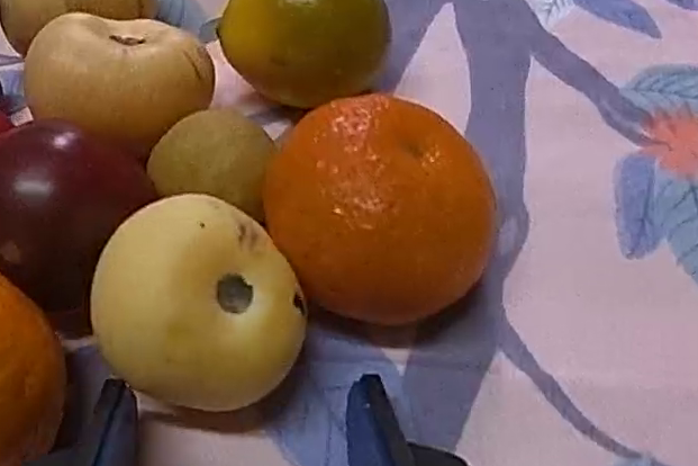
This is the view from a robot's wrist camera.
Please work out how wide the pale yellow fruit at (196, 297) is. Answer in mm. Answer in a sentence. Edge to edge, the pale yellow fruit at (196, 297) spans 37 mm.
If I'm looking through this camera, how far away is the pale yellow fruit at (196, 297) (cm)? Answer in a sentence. The pale yellow fruit at (196, 297) sits 10.9 cm from the camera.
